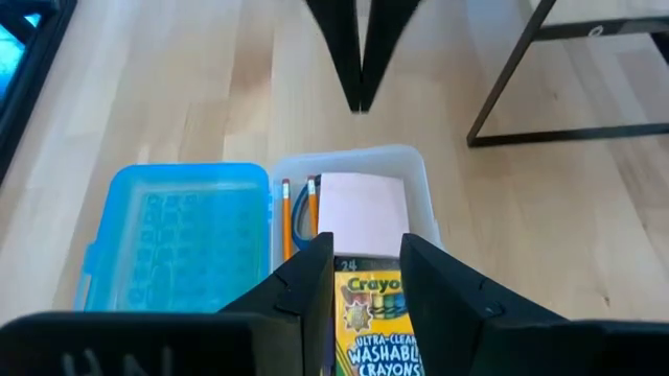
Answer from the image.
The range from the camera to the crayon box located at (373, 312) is 0.242m.
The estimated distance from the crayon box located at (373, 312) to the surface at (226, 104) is 0.274m.
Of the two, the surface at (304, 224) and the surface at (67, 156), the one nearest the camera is the surface at (304, 224).
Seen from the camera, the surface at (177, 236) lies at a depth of 0.304m.
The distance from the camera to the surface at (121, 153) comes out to 0.363m.
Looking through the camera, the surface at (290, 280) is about 0.073m away.
